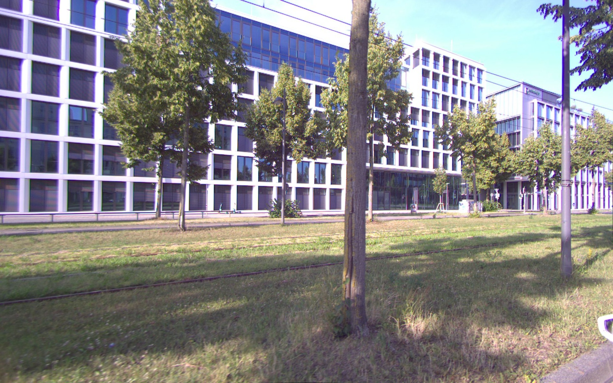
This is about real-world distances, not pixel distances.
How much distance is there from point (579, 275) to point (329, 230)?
335 inches

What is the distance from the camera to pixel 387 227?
48.1 ft

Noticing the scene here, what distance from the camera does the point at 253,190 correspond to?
38.7 meters

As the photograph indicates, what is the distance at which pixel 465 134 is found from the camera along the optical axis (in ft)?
73.9

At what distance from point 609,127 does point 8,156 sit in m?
55.2

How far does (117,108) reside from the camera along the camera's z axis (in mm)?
19412

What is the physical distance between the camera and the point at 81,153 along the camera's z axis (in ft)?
99.0

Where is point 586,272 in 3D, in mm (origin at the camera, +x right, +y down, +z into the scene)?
(4949, 1341, 5597)

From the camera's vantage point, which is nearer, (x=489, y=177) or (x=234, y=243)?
(x=234, y=243)

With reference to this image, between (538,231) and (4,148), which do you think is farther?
(4,148)

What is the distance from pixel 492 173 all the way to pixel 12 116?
169 feet

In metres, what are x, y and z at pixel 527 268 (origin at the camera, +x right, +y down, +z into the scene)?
(4.16, 1.38, 5.98)

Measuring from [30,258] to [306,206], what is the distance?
1425 inches

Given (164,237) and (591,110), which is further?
(591,110)

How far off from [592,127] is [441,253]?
1408 inches

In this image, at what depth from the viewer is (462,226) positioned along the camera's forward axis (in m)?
15.0

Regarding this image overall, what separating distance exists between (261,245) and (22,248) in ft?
20.6

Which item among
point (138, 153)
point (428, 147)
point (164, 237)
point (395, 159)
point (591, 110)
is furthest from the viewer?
point (428, 147)

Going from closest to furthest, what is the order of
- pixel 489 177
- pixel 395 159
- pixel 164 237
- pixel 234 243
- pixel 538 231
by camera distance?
pixel 234 243 → pixel 164 237 → pixel 538 231 → pixel 489 177 → pixel 395 159

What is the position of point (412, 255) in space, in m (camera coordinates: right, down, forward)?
(2.45, 1.39, 7.39)

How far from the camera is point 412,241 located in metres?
9.88

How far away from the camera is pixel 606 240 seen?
10041 mm

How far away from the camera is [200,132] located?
75.6ft
